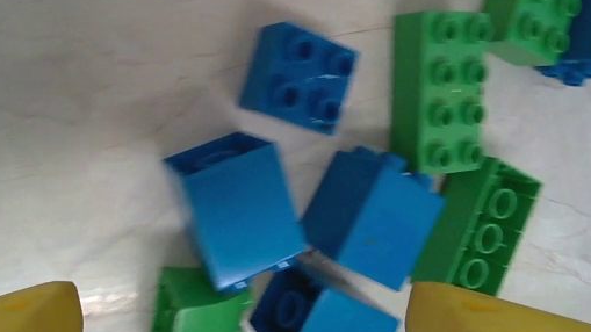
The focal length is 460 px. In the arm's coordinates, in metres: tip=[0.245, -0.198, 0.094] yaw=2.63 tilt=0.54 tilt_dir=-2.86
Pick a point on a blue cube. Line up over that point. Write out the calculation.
Blue cube: pixel (243, 225)
Where the gripper would land: (161, 218)
Gap right in the image ≈ 0.018 m
Gap up in the image ≈ 0.003 m
Image right, in the arm's axes = (cos(yaw), sin(yaw)) = (cos(2.63), sin(2.63)) = (-0.872, 0.490)
Image up, in the arm's axes = (-sin(yaw), cos(yaw)) = (-0.490, -0.872)
Move = gap right × image right + gap up × image up = 0.018 × (-0.872, 0.490) + 0.003 × (-0.490, -0.872) = (-0.017, 0.006) m
Target = tip + move = (0.245, -0.198) + (-0.017, 0.006) = (0.228, -0.192) m
Distance to move = √((-0.017)² + 0.006²) = 0.018 m
Lined up before the move (within 0.02 m)? 0.018 < 0.02, so yes
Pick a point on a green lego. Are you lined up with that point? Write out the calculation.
Green lego: pixel (532, 0)
Where the gripper would land: (161, 218)
Gap right in the image ≈ 0.149 m
Gap up in the image ≈ 0.081 m
Image right, in the arm's axes = (cos(yaw), sin(yaw)) = (cos(2.63), sin(2.63)) = (-0.872, 0.490)
Image up, in the arm's axes = (-sin(yaw), cos(yaw)) = (-0.490, -0.872)
Move = gap right × image right + gap up × image up = 0.149 × (-0.872, 0.490) + 0.081 × (-0.490, -0.872) = (-0.170, 0.002) m
Target = tip + move = (0.245, -0.198) + (-0.170, 0.002) = (0.075, -0.196) m
Distance to move = √((-0.170)² + 0.002²) = 0.170 m
Lined up (within 0.02 m)? 0.170 ≥ 0.02, so no
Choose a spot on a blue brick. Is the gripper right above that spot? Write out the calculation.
Blue brick: pixel (300, 74)
Where the gripper would land: (161, 218)
Gap right in the image ≈ 0.043 m
Gap up in the image ≈ 0.050 m
Image right, in the arm's axes = (cos(yaw), sin(yaw)) = (cos(2.63), sin(2.63)) = (-0.872, 0.490)
Image up, in the arm's axes = (-sin(yaw), cos(yaw)) = (-0.490, -0.872)
Move = gap right × image right + gap up × image up = 0.043 × (-0.872, 0.490) + 0.050 × (-0.490, -0.872) = (-0.062, -0.023) m
Target = tip + move = (0.245, -0.198) + (-0.062, -0.023) = (0.183, -0.221) m
Distance to move = √((-0.062)² + (-0.023)²) = 0.066 m
Lined up (within 0.02 m)? 0.066 ≥ 0.02, so no
